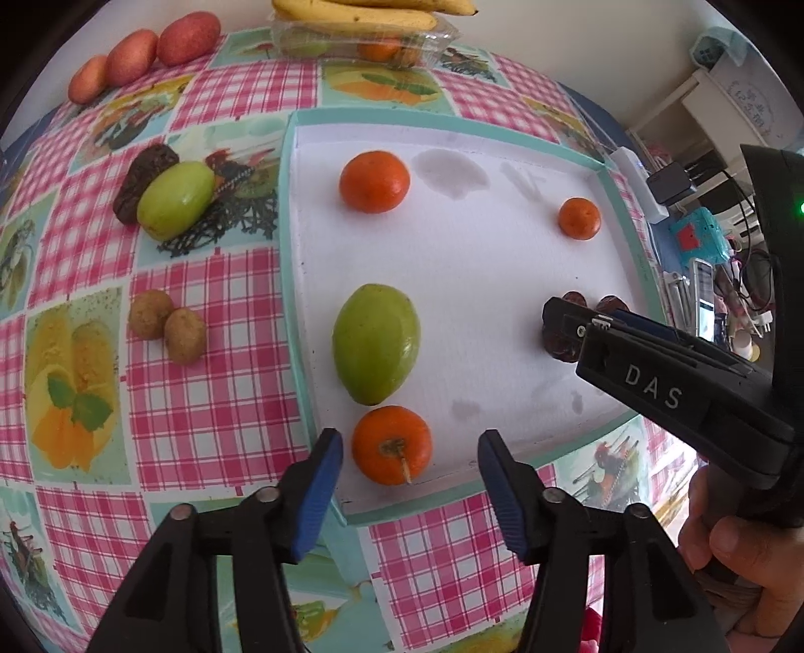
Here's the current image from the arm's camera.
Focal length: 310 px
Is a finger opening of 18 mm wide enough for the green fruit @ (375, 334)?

no

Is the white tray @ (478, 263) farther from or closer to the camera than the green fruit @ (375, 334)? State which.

farther

